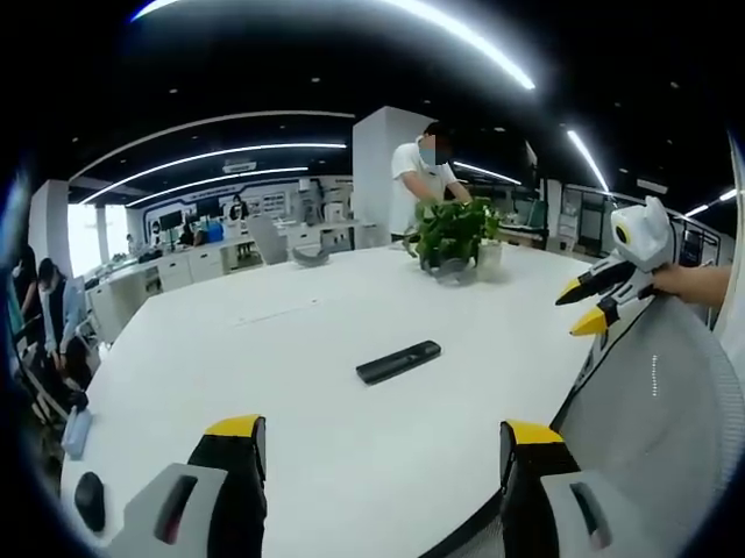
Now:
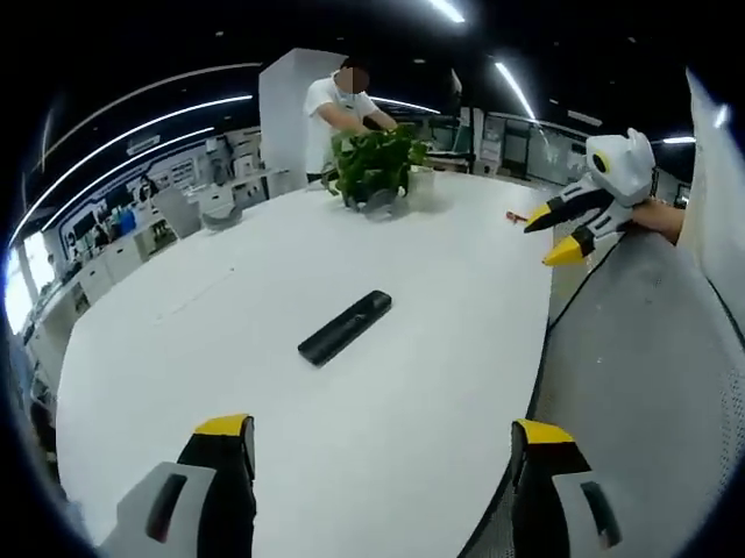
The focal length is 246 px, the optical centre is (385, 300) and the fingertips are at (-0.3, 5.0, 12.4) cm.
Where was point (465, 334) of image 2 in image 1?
[494, 385]
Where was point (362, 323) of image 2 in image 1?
[413, 362]
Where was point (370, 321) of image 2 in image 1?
[420, 362]
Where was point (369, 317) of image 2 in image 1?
[419, 359]
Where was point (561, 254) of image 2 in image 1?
[586, 323]
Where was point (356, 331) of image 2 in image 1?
[406, 367]
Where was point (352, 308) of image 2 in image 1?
[407, 350]
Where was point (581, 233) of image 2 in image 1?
[606, 302]
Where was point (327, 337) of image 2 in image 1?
[381, 366]
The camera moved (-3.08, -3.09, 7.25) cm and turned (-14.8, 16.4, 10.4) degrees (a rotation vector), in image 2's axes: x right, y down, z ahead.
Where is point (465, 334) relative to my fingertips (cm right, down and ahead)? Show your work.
In image 1: (494, 385)
Lens distortion: too large to triangulate
Depth ≈ 30.8 cm
Right of the camera ≈ 10.4 cm
Down from the camera ≈ 4.4 cm
Offset = (right, down, depth) - fingertips = (10.4, 4.4, 30.8) - (-0.3, 5.0, 12.4) = (10.7, -0.6, 18.4) cm
Between the fingers? no
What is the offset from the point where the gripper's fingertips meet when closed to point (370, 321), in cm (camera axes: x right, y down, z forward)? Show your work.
In image 1: (420, 362)
Lens distortion: too large to triangulate
Depth ≈ 32.6 cm
Right of the camera = (x - centre x) · depth / focal length = (370 - 385) · 32.6 / 246 = -2.0 cm
Down from the camera = (y - centre y) · depth / focal length = (321 - 300) · 32.6 / 246 = 2.8 cm
Offset = (right, down, depth) - fingertips = (-2.0, 2.8, 32.6) - (-0.3, 5.0, 12.4) = (-1.7, -2.2, 20.2) cm
Between the fingers? no
